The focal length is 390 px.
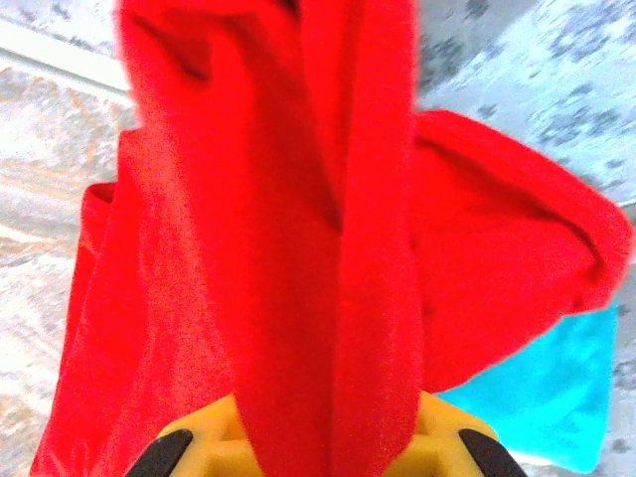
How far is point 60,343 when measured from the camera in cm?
23.7

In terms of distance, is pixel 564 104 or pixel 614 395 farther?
pixel 614 395

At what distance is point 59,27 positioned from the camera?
0.887 ft

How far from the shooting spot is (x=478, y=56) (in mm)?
218

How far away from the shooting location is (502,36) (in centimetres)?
20.2

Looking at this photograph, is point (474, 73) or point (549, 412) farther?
point (549, 412)

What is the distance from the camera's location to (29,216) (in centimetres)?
24.5

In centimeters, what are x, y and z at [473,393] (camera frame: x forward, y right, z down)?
(24.6, 9.8, 9.8)

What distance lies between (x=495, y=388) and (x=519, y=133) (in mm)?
177

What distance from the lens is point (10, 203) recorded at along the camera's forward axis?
0.797 feet

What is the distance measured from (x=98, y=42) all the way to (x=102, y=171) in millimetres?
97

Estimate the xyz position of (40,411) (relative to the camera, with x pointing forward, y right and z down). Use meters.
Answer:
(0.228, -0.166, 0.103)

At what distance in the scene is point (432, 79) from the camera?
24.4cm

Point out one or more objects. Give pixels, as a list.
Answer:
- red t-shirt [298, 248]

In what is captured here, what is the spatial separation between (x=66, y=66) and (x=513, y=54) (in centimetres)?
29.0

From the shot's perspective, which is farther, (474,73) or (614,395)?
(614,395)

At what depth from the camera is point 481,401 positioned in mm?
246

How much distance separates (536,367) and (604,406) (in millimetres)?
59
